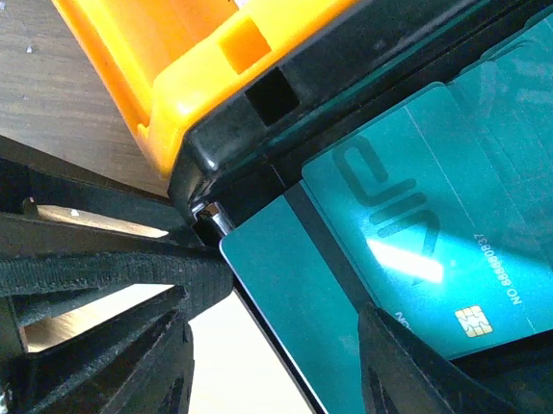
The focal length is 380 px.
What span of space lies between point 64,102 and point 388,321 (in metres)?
0.16

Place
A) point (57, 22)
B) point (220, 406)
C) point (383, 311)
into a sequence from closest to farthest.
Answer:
point (383, 311) → point (57, 22) → point (220, 406)

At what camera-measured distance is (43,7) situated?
0.505 feet

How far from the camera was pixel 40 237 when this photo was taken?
8.3 cm

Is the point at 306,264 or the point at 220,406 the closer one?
the point at 306,264

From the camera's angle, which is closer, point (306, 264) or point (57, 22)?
point (306, 264)

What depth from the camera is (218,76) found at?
2.43 inches

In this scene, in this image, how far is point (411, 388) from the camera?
0.07 meters

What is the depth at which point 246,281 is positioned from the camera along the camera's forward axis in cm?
10.8

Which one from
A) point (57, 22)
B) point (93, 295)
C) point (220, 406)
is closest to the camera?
point (93, 295)

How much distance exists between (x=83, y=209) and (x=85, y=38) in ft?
0.17

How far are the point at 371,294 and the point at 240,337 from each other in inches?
3.27

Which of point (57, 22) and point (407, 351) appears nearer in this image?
point (407, 351)

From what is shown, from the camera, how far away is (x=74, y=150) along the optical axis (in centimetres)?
16.7

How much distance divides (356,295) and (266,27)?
0.243 ft

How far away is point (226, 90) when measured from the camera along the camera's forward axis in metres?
0.06

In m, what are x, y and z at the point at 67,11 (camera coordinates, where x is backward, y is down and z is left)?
(-0.104, -0.055, 0.059)

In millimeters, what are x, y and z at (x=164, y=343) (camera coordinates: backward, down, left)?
(-77, 28, 23)

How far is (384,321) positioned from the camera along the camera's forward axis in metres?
0.08

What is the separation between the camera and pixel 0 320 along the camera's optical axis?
88 mm

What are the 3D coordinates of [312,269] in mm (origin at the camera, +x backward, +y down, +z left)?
(-105, 17, -10)

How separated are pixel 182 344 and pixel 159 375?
0.055ft

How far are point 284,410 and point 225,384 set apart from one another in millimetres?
29
